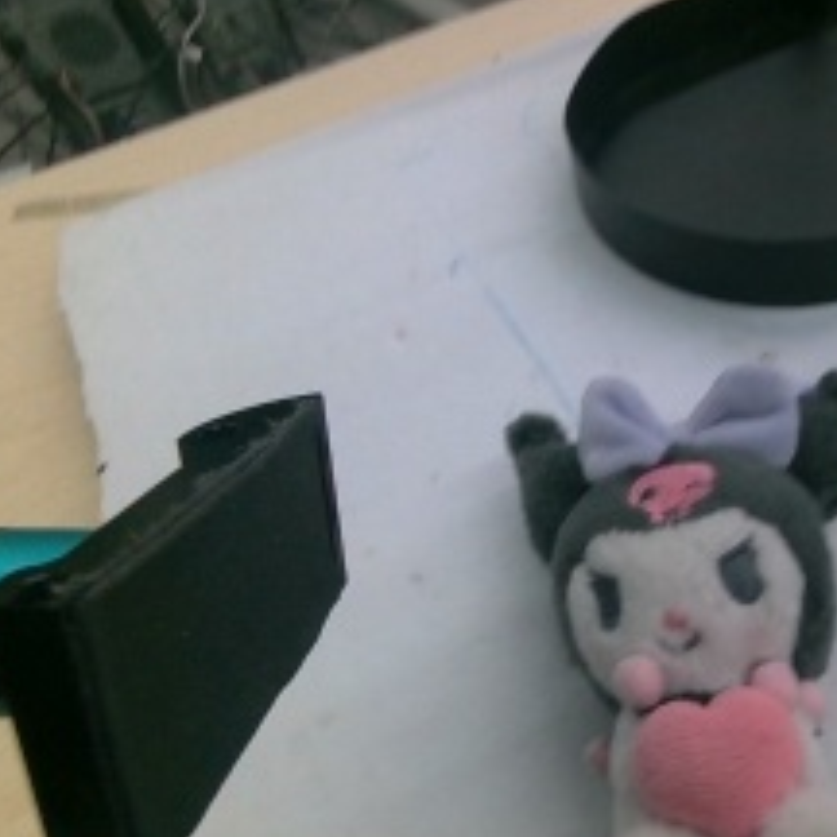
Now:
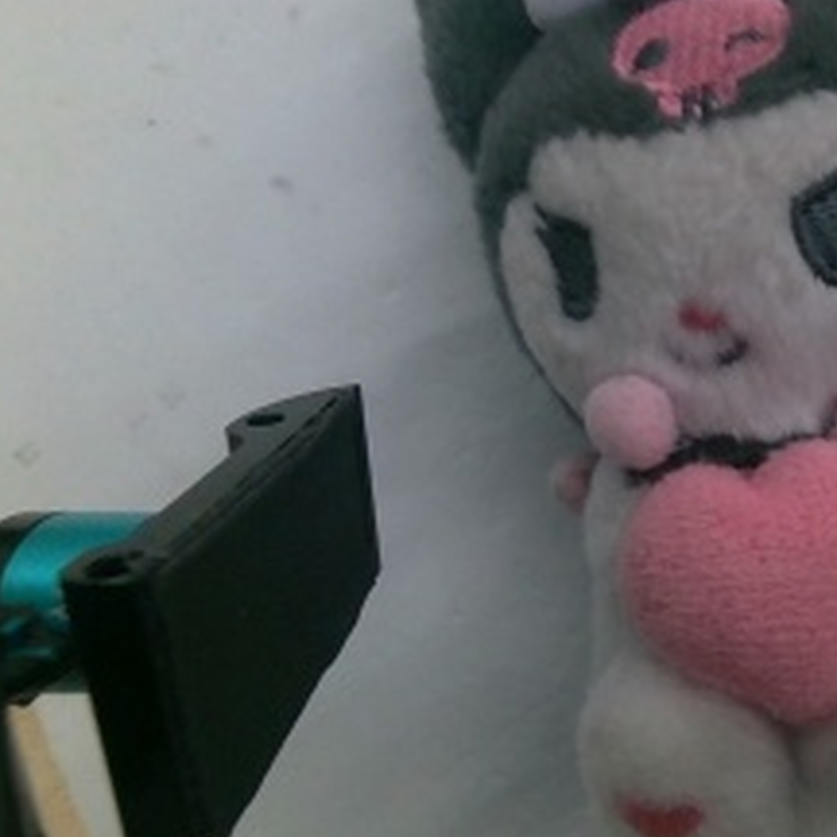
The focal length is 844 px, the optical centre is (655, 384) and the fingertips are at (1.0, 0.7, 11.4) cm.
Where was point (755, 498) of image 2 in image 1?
[704, 711]
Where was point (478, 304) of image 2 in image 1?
[539, 650]
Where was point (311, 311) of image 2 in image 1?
[430, 658]
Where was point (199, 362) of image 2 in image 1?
[349, 694]
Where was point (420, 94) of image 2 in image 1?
[514, 521]
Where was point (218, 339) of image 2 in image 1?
[364, 678]
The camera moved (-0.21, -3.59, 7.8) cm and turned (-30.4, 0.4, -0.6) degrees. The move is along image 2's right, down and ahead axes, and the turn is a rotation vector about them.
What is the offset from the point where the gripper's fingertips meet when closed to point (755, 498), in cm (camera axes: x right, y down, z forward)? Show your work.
In image 1: (704, 711)
Lens distortion: small
Corrected for the turn = (704, 711) rotated by (30.4, -0.4, 0.6) degrees = (694, 247)
Parallax in y = 247 - 498 = -251 px
Pixels from centre = 247 - 384 = -137 px
Depth = (focal length * move down - pixels from centre * move ahead) / parallax = (844 * (-3.59) - (-137) * 7.8) / (-251) = (-3029.96 - (-1068.6)) / (-251) = -1961.36 / (-251) = 7.8 cm
Right of the camera = (x - centre x) * depth / focal length = (755 - 655) * 7.8 / 844 = 0.9 cm
Down from the camera = (y - centre y) * depth / focal length = (498 - 384) * 7.8 / 844 = 1.1 cm
Offset = (right, down, depth) - fingertips = (0.9, 1.1, 7.8) - (1.0, 0.7, 11.4) = (-0.1, 0.4, -3.6) cm
Between the fingers? maybe
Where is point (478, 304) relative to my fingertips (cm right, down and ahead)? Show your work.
In image 1: (539, 650)
Lens distortion: small
Corrected for the turn = (539, 650) rotated by (30.4, -0.4, 0.6) degrees = (535, 189)
Parallax in y = 189 - 304 = -115 px
Pixels from centre = 189 - 384 = -195 px
Depth = (focal length * move down - pixels from centre * move ahead) / parallax = (844 * (-3.59) - (-195) * 7.8) / (-115) = (-3029.96 - (-1521)) / (-115) = -1508.96 / (-115) = 13.1 cm
Right of the camera = (x - centre x) * depth / focal length = (478 - 655) * 13.1 / 844 = -2.7 cm
Down from the camera = (y - centre y) * depth / focal length = (304 - 384) * 13.1 / 844 = -1.2 cm
Offset = (right, down, depth) - fingertips = (-2.7, -1.2, 13.1) - (1.0, 0.7, 11.4) = (-3.7, -1.9, 1.7) cm
Between the fingers? no
